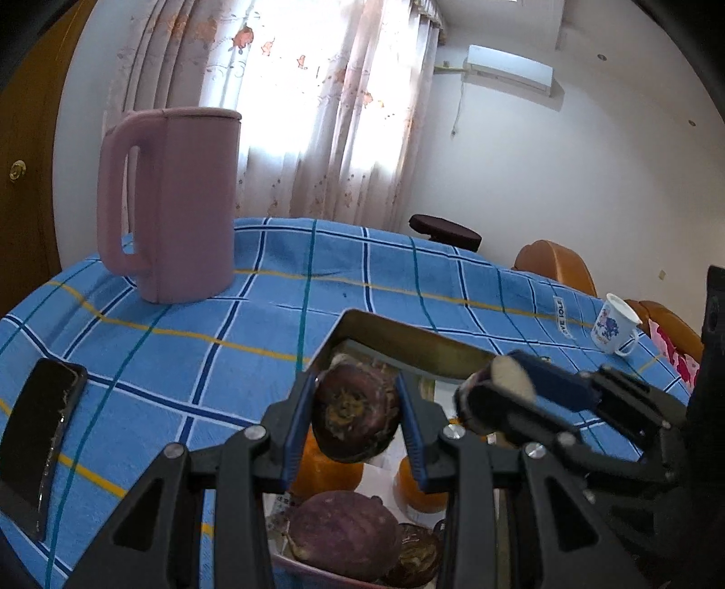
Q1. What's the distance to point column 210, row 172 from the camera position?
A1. 232 millimetres.

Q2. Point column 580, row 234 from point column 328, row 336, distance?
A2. 2737 millimetres.

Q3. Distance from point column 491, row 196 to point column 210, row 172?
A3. 2536 millimetres.

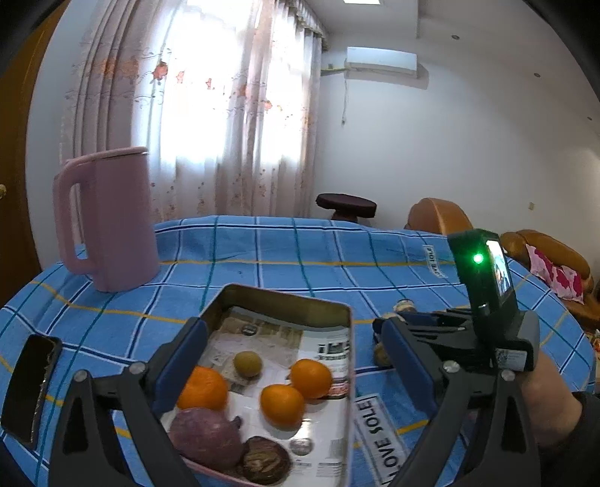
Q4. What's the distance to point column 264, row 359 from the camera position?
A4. 218 millimetres.

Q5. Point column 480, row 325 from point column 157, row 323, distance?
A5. 322 millimetres.

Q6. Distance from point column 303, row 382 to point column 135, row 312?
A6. 230 millimetres.

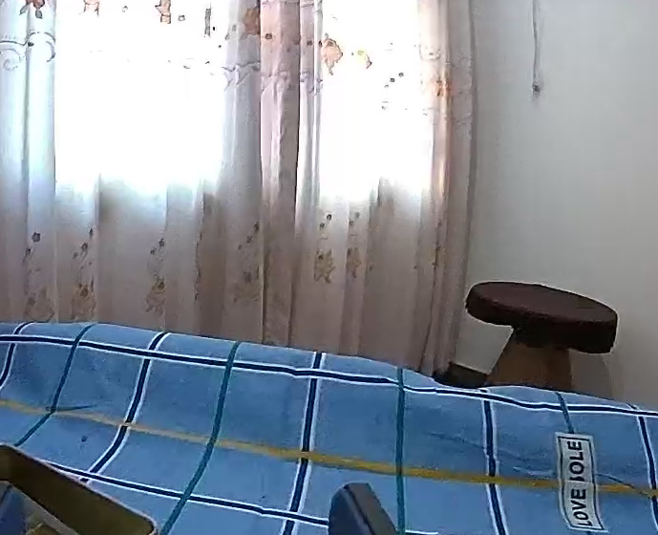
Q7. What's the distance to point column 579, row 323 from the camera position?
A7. 1960 millimetres.

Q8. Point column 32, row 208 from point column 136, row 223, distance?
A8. 290 millimetres.

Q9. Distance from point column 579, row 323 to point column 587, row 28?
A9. 1307 millimetres.

